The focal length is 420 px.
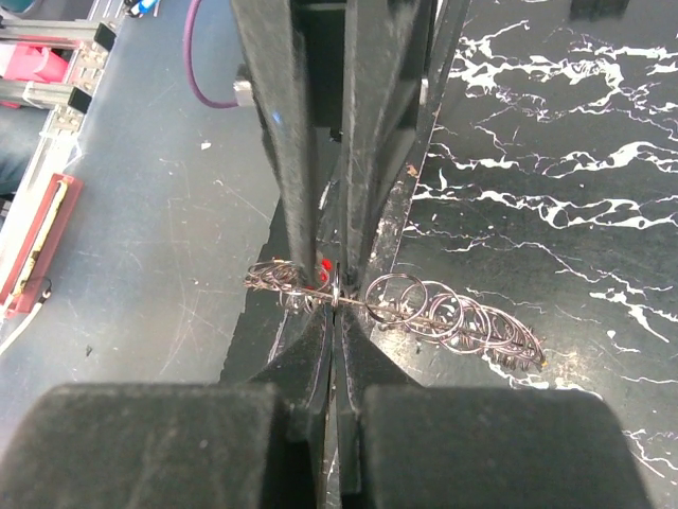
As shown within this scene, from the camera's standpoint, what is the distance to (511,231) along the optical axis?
0.385 metres

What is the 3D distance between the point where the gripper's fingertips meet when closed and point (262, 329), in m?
0.319

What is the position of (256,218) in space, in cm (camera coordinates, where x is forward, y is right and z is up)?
(48.4, -9.6, 4.6)

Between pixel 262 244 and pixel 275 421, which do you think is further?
pixel 262 244

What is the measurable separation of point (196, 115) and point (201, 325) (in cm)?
28.0

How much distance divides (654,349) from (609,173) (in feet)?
0.504

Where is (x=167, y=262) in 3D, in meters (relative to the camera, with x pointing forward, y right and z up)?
(0.517, -0.214, -0.005)

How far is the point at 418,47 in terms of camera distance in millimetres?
137

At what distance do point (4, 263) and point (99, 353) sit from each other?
0.239m

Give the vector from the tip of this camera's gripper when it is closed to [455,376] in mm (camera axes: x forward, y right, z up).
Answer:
(226, 106, -87)

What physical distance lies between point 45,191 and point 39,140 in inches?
4.92

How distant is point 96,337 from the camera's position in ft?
1.749

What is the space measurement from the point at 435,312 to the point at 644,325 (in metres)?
0.168

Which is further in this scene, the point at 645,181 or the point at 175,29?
the point at 175,29

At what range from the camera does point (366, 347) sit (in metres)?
0.101

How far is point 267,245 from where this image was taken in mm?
471

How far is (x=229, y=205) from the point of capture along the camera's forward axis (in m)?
0.502

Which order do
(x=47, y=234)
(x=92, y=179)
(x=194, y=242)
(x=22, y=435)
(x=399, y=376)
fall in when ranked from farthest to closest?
(x=92, y=179) → (x=47, y=234) → (x=194, y=242) → (x=399, y=376) → (x=22, y=435)

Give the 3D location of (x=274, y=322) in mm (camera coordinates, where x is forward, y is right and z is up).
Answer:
(448, -70, -69)

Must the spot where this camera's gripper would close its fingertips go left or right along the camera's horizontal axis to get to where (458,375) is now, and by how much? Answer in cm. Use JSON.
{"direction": "right", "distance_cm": 10.9}

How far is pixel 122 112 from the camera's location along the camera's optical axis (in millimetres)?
607

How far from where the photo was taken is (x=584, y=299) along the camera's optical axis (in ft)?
1.157

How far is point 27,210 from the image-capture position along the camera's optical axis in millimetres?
635

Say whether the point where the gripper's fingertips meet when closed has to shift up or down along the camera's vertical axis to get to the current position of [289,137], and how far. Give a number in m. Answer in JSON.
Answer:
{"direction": "up", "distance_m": 0.055}

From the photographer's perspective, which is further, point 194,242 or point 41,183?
point 41,183

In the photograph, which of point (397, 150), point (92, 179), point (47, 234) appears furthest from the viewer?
point (92, 179)

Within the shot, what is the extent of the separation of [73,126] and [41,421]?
75.6 centimetres
